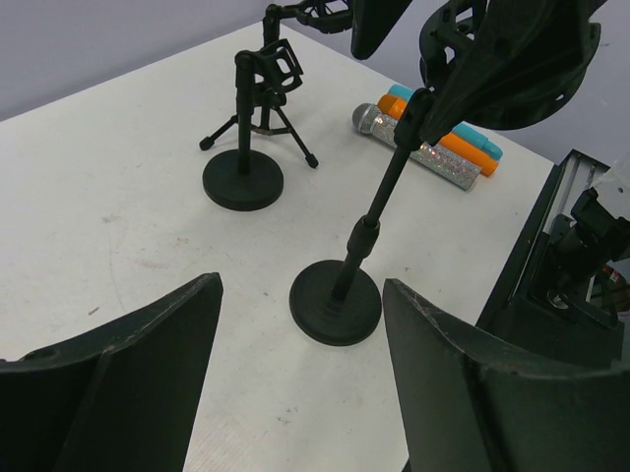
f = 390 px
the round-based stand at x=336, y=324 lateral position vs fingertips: right by 0.029 m
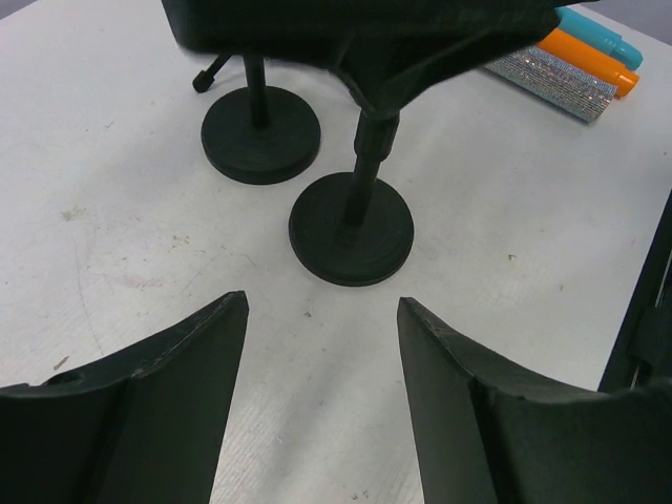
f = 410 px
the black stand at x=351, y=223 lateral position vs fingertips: right by 0.017 m
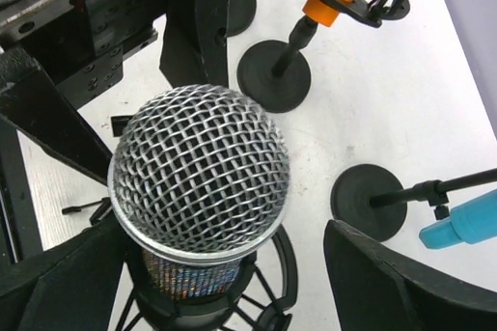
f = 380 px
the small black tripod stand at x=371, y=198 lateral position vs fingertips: right by 0.199 m
